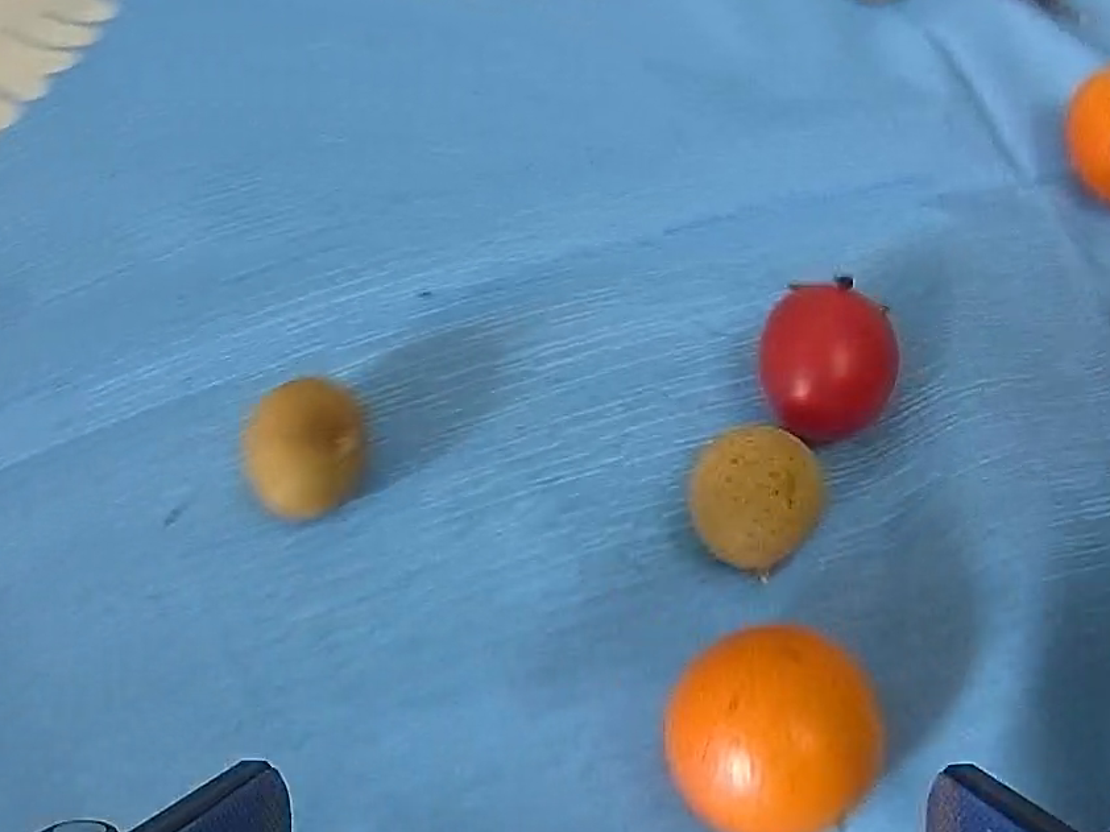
The tan fruit located at x=301, y=443 is how far from the camera? No need to be exact. -> 0.18 meters
I'm curious how wide the red fruit located at x=828, y=347 is. No need to be exact. -> 0.03 meters
I need the actual distance from the tan fruit located at x=301, y=443 to the red fruit located at x=828, y=347, not the on-screen one. No need to be exact. -> 0.10 meters
